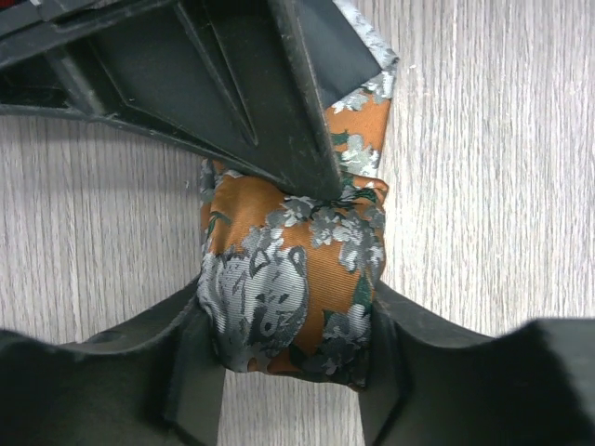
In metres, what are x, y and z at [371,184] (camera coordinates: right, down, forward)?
(0.024, -0.014, 0.122)

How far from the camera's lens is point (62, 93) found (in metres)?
0.098

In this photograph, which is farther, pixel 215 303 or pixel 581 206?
pixel 581 206

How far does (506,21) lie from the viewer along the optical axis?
0.160m

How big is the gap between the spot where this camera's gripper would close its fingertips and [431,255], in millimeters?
64

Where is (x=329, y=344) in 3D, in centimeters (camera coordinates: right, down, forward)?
(0.8, 3.2, 9.9)

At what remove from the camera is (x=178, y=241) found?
0.512 ft

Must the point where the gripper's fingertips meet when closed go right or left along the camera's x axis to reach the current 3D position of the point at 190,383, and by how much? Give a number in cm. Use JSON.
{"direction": "left", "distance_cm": 2.1}

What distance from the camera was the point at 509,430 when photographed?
4.2cm

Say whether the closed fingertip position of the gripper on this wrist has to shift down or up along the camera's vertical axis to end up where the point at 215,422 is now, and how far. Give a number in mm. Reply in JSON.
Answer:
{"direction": "down", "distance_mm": 41}

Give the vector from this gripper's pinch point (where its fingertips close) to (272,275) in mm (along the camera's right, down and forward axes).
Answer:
(-3, -5, -52)

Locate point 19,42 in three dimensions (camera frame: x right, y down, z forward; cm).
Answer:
(-6.4, -4.2, 8.3)

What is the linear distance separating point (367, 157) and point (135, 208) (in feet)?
0.325

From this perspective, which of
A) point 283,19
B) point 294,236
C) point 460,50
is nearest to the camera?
point 283,19

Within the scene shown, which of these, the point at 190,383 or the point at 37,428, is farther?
the point at 190,383

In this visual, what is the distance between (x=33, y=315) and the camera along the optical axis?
15.4 centimetres

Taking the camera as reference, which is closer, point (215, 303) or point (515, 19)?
point (215, 303)

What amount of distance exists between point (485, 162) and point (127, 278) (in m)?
0.165

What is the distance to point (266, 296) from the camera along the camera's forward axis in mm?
97

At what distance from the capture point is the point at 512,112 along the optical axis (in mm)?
162

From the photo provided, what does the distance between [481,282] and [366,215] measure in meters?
0.087

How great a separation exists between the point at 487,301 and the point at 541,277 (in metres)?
0.028

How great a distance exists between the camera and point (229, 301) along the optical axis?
97 mm

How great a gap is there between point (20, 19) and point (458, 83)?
0.510 feet

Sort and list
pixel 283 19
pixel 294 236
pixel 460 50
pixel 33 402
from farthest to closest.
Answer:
pixel 460 50 → pixel 294 236 → pixel 283 19 → pixel 33 402

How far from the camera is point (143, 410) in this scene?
0.198 ft
